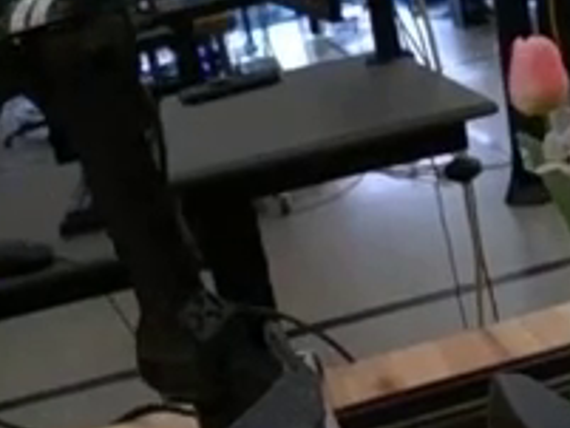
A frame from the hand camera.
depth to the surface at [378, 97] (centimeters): 138
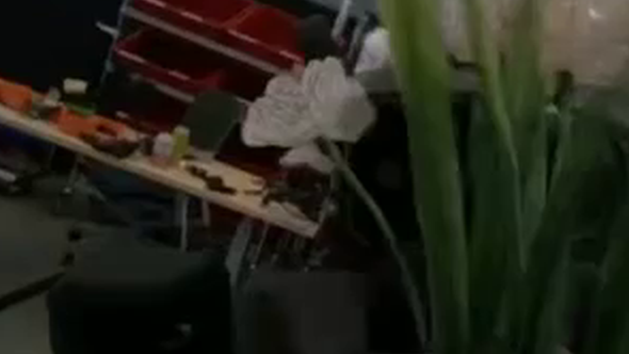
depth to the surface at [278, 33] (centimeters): 447
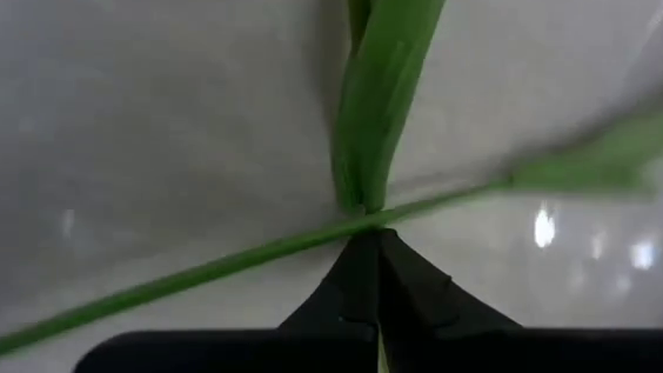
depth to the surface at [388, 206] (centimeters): 12
